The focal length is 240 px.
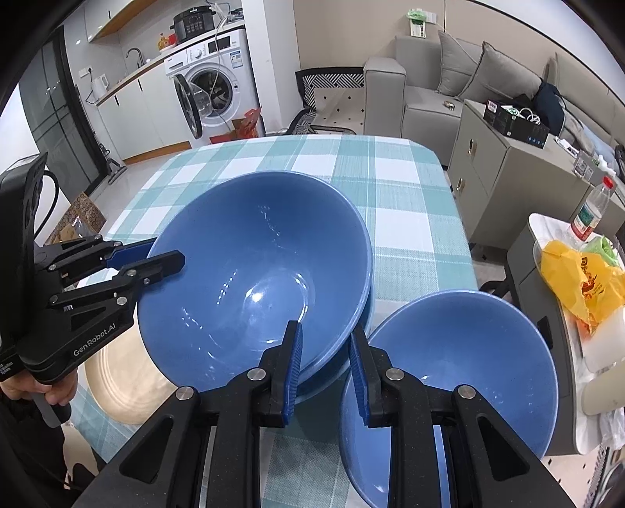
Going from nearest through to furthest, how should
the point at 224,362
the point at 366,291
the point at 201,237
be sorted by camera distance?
the point at 366,291 < the point at 224,362 < the point at 201,237

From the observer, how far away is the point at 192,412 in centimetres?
5.6

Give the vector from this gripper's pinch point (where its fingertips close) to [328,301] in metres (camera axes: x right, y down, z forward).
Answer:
(0.003, -0.013, 0.047)

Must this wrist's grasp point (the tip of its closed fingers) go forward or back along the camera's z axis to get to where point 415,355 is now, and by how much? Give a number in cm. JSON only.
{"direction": "forward", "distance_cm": 4.3}

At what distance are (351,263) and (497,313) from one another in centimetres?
12.4

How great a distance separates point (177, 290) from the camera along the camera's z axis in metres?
0.169

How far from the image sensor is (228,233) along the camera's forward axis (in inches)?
7.92

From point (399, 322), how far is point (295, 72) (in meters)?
1.853

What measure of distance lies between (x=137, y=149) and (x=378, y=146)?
2.436m

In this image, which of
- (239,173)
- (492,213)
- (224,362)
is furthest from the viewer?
(492,213)

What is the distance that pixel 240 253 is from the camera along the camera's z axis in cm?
21.0

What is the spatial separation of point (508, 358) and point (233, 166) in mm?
540

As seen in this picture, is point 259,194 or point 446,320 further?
point 259,194

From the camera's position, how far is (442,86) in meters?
1.025

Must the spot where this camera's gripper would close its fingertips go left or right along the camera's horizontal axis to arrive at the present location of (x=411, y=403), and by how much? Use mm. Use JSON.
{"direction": "right", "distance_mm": 26}

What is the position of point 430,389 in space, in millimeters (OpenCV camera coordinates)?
(38, 42, 71)

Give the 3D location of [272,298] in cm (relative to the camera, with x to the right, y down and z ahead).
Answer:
(-4.5, 2.5, 20.6)

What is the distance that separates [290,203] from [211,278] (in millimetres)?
96

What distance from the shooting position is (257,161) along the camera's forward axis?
1.450ft

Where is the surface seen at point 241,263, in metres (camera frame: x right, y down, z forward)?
(-0.076, -0.006, 0.212)

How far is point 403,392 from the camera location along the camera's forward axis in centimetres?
6.6

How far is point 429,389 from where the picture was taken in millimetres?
71

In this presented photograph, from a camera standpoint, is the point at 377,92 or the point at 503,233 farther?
the point at 377,92

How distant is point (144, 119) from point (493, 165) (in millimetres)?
2396

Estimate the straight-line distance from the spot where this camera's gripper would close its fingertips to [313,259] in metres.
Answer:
0.082

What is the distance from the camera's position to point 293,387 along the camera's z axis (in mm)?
81

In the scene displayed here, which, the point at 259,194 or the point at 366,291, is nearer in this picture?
the point at 366,291
